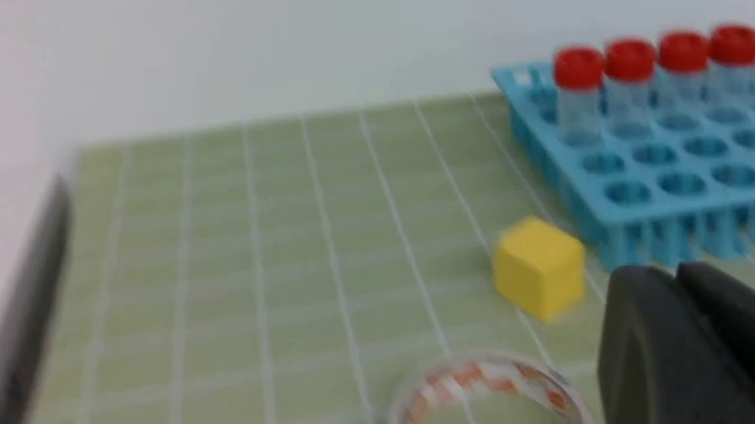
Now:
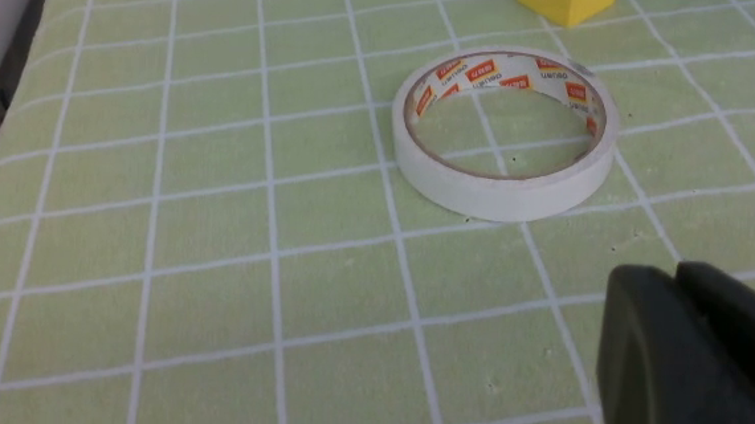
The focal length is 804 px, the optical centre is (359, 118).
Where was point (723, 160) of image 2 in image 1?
out of view
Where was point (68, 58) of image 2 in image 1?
[82, 361]
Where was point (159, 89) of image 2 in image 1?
[169, 394]
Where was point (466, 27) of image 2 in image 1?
[451, 318]
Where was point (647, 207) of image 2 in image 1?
out of view
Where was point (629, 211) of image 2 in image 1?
out of view
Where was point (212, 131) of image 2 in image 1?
out of view
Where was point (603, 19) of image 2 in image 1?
[573, 309]
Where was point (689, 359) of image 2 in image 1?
on the gripper
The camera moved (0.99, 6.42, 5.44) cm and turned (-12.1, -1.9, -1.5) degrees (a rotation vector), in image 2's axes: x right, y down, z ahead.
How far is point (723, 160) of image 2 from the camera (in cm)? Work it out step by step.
In image 1: out of view, so can't triangulate
Depth by eye ≈ 33.1 cm
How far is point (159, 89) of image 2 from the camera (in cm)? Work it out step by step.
In image 1: (169, 394)
Lens distortion: small
With the camera's turn undone = (169, 394) rotated by (12.1, 1.9, 1.5) degrees = (201, 209)
Disparity in y = 209 - 89 = 120 px
Pixels from centre = 209 - 118 = 91 px
Depth = (focal length · move down - pixels from centre · move ahead) / disparity = (804 · 6.42 - 91 · 5.44) / 120 = (5161.68 - 495.04) / 120 = 4666.64 / 120 = 38.9 cm
